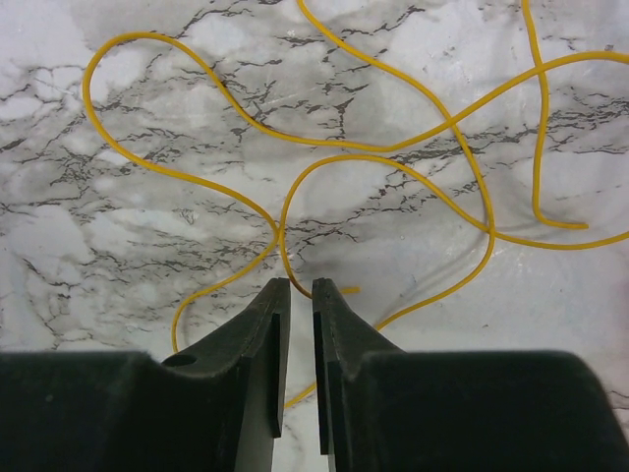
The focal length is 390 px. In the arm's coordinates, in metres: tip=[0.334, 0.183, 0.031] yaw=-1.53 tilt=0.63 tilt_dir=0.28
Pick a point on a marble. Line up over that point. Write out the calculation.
Marble: pixel (108, 241)
Where the gripper would land: (309, 273)
Offset right in the picture ≈ -0.095 m
Offset up in the picture ≈ 0.011 m
Picture right, in the arm's axes = (cos(yaw), sin(yaw)) = (cos(-1.53), sin(-1.53)) = (0.041, -0.999)
Picture up, in the arm's axes = (-sin(yaw), cos(yaw)) = (0.999, 0.041)
Move = offset right × picture right + offset up × picture up = -0.095 × (0.041, -0.999) + 0.011 × (0.999, 0.041) = (0.007, 0.095) m
Goal = tip + move = (0.334, 0.183) + (0.007, 0.095) = (0.341, 0.278) m
Length of the move = √(0.007² + 0.095²) = 0.095 m
Lined up already (within 0.02 m)? 0.095 ≥ 0.02, so no
